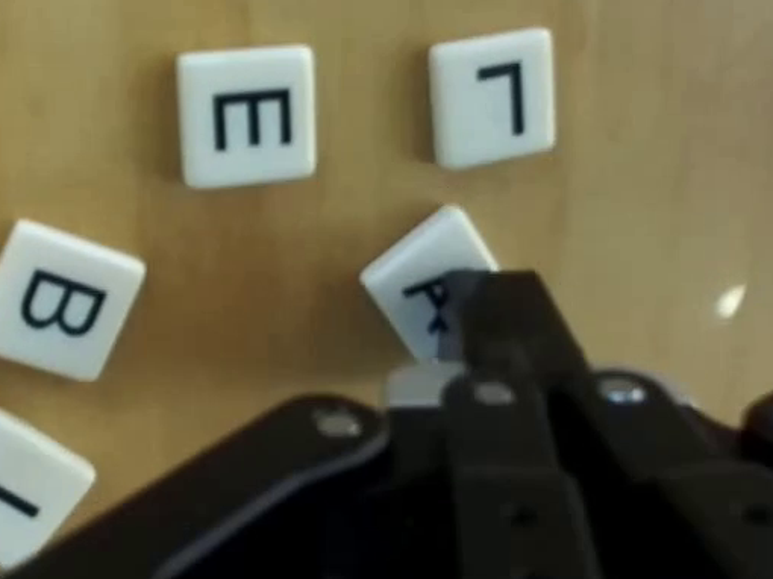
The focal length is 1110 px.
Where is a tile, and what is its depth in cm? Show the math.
Position in the image: (425, 275)
Edges: (390, 324), (487, 246)
Apparent size = √((487 - 390)² + (324 - 246)²) = 124 px
Actual size ≈ 1.9 cm
Distance from the camera = focal length · actual size / apparent size = 1110 · 1.9 / 124 = 17.0 cm
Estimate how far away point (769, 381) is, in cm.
20.5
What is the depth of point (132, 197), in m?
0.154
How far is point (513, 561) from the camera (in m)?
0.091
